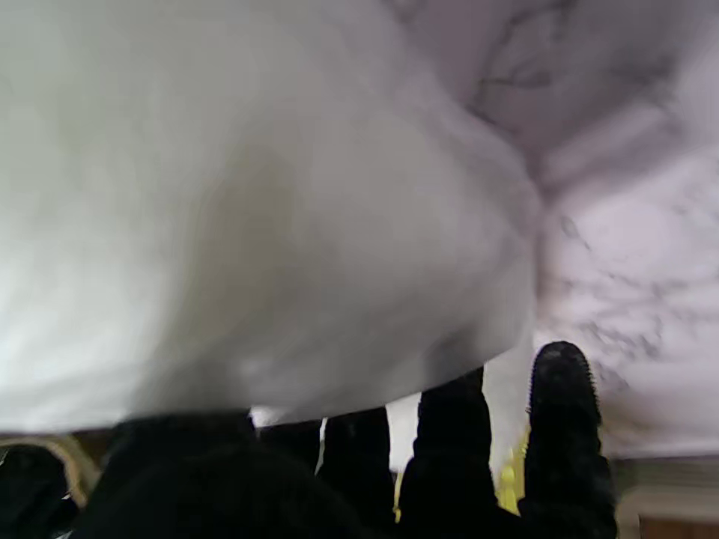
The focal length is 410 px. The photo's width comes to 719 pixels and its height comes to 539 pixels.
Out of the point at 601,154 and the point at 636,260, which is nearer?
the point at 601,154

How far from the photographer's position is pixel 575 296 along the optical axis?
213 millimetres

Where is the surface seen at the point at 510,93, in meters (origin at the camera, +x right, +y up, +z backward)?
(0.048, 0.056, -0.133)

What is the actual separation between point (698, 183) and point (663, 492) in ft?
1.33

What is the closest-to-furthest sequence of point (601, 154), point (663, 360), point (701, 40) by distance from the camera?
point (701, 40)
point (601, 154)
point (663, 360)

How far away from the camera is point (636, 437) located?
1.206 ft

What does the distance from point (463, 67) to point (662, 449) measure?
0.43m

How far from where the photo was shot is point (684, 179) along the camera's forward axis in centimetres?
14.7

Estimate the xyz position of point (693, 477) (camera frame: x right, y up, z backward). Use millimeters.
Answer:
(328, -204, -387)

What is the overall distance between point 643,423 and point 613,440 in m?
0.06

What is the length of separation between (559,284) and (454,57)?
13.1 centimetres

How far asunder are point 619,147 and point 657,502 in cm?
43.4

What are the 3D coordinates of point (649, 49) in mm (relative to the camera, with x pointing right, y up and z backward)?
(82, 62, -116)

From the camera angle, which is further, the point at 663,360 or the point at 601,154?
the point at 663,360

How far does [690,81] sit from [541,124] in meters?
0.04

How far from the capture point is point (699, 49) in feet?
0.37

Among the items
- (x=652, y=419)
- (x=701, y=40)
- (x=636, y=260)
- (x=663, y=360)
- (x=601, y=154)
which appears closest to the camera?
(x=701, y=40)

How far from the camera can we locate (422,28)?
0.12m

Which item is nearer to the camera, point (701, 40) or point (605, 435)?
point (701, 40)

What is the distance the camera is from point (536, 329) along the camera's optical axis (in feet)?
0.81

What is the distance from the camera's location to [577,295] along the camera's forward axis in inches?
8.39

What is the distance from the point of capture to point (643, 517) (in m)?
0.40

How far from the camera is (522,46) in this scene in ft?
0.40
